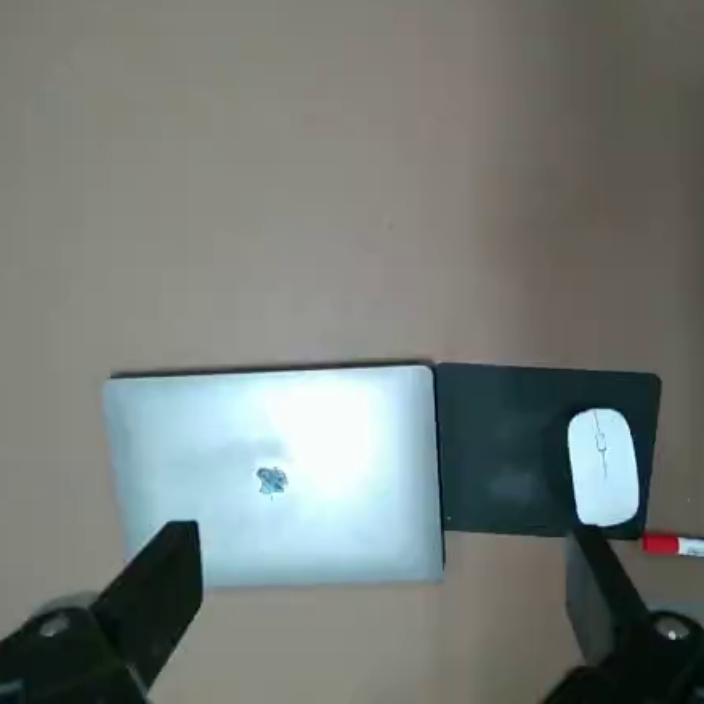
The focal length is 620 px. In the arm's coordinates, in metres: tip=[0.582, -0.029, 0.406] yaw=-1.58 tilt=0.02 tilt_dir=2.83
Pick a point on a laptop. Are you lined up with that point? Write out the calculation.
Laptop: at (302, 470)
Spot straight below the gripper: (422, 318)
Error right in the picture ≈ -0.112 m
Error up in the picture ≈ -0.141 m
Picture right, in the arm's axes = (cos(yaw), sin(yaw)) = (cos(-1.58), sin(-1.58)) = (-0.009, -1.000)
Picture up, in the arm's axes = (-sin(yaw), cos(yaw)) = (1.000, -0.009)
Move = error right × picture right + error up × picture up = -0.112 × (-0.009, -1.000) + (-0.141) × (1.000, -0.009) = (-0.140, 0.113) m
New position = tip + move = (0.582, -0.029) + (-0.140, 0.113) = (0.442, 0.084) m
Distance to move = √((-0.140)² + 0.113²) = 0.180 m
Lined up (within 0.02 m)? 0.180 ≥ 0.02, so no
